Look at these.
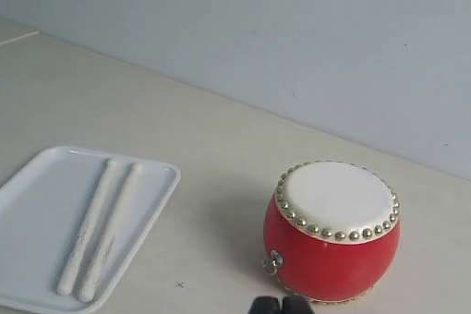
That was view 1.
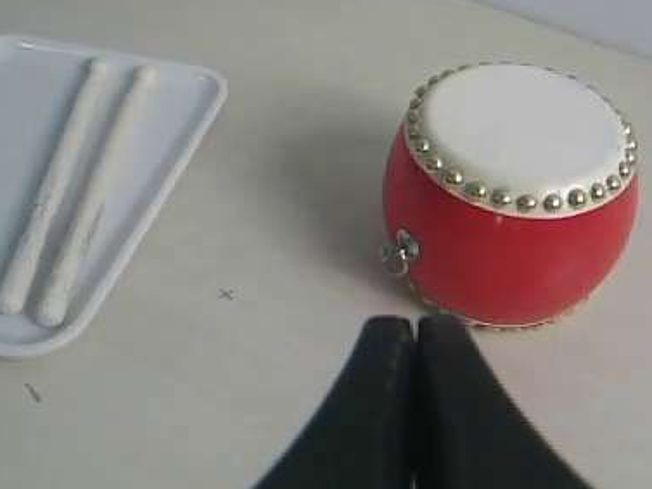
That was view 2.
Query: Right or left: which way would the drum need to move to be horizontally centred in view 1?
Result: Left
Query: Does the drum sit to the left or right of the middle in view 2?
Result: Right
